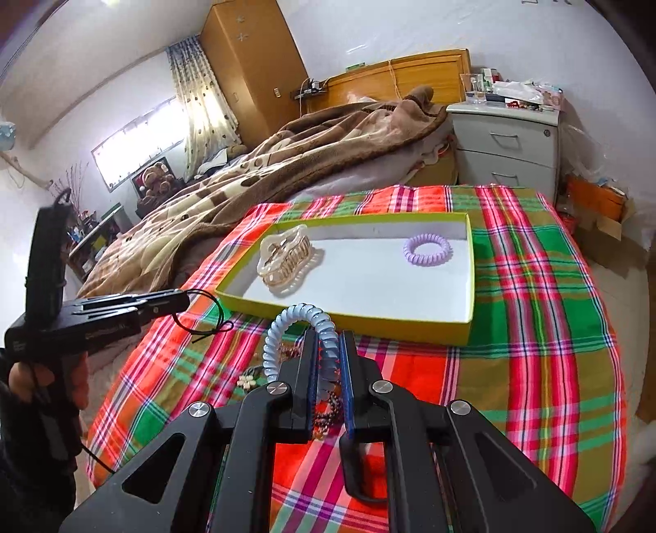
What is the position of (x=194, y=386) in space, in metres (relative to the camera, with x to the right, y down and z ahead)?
(-0.143, 0.120, 0.227)

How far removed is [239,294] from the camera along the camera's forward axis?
1.042 feet

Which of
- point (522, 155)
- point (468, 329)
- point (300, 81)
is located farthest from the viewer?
point (300, 81)

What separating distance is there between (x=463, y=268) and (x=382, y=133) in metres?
0.87

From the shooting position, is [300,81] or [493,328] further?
[300,81]

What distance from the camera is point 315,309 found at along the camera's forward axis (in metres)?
0.14

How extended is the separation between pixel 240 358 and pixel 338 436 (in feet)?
0.43

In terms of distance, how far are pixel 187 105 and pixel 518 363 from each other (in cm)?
288.9

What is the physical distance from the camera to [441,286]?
225 mm

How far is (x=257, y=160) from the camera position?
1087 millimetres

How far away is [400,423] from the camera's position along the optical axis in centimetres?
5.7

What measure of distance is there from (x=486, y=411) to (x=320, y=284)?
0.21 metres

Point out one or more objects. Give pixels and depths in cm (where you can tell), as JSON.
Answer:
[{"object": "wooden headboard", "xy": [430, 74], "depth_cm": 88.2}, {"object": "pale blue spiral hair tie", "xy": [301, 328]}, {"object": "plaid cloth", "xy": [541, 328]}, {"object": "grey nightstand", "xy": [509, 143], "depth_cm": 56.4}, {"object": "lilac spiral hair tie", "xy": [429, 250]}]

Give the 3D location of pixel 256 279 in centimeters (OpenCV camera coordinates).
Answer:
(-9.6, 0.6, 33.7)

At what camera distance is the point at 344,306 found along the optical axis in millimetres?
248

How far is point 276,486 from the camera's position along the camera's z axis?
0.13 m

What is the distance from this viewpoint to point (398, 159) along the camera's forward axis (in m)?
0.67

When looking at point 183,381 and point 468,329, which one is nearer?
point 468,329
